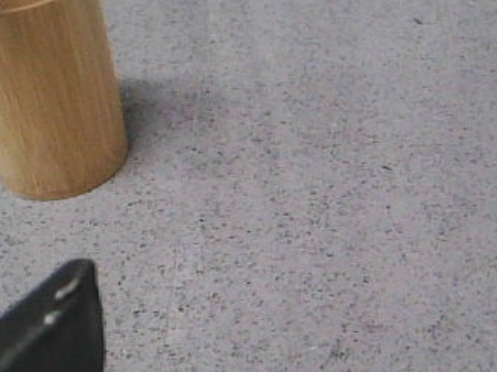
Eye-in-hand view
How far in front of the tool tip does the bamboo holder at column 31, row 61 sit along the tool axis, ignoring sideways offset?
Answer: about 26.4 cm
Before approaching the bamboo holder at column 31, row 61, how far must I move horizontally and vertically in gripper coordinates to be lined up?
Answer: left 14.5 cm / down 4.2 cm
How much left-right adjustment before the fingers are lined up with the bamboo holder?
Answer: left 14.5 cm
